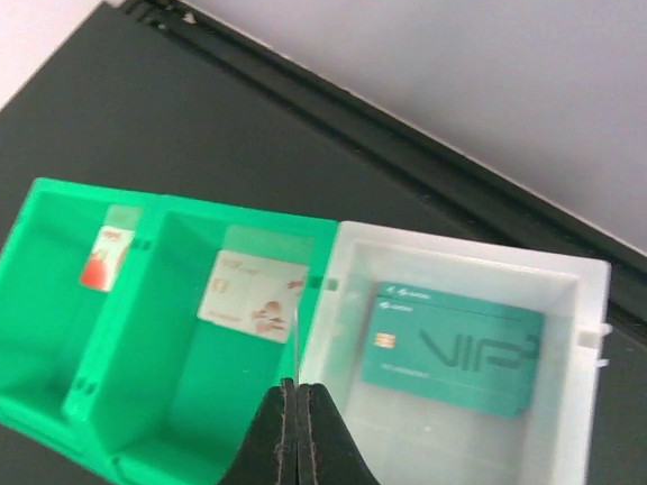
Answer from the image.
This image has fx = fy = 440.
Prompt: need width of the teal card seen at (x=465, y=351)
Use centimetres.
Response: Roughly 6.2 cm.

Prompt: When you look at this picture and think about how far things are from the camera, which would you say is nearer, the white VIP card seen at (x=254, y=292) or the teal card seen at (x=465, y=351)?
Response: The teal card.

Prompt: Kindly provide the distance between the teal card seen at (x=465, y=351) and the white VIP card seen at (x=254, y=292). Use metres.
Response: Roughly 0.143 m.

